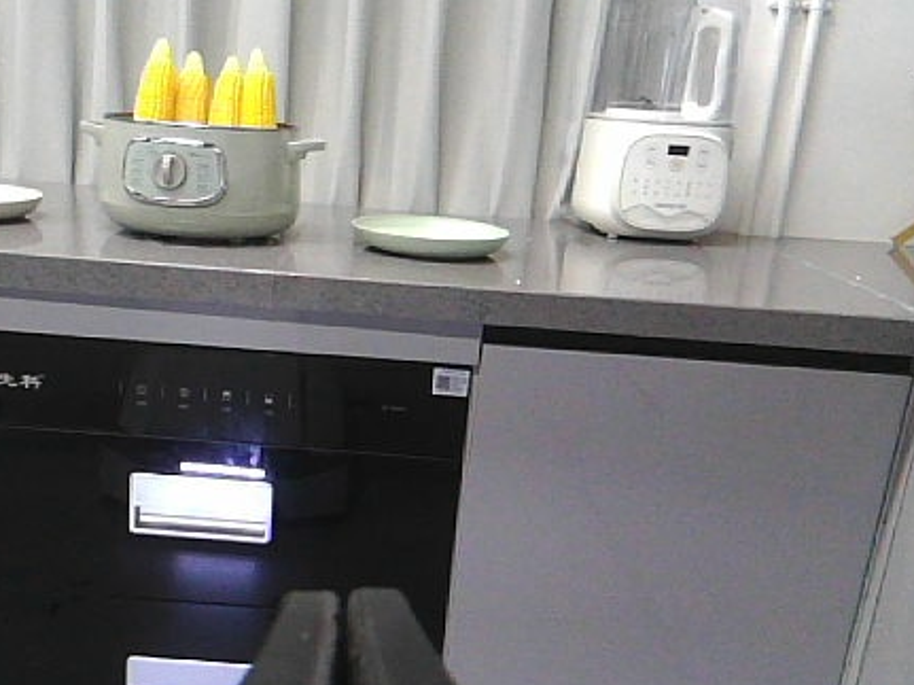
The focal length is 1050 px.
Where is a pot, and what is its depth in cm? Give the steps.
Position in the image: (170, 179)
Endpoints: (99, 170), (297, 186)
Span in pixels = √((297 − 99)² + (186 − 170)²) = 199 px
Actual span ≈ 23.5 cm
Depth = focal length × actual span ÷ span in pixels = 1050 × 23.5 ÷ 199 = 124.0 cm
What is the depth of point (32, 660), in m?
1.28
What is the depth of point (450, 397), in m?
1.15
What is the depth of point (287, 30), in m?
1.62
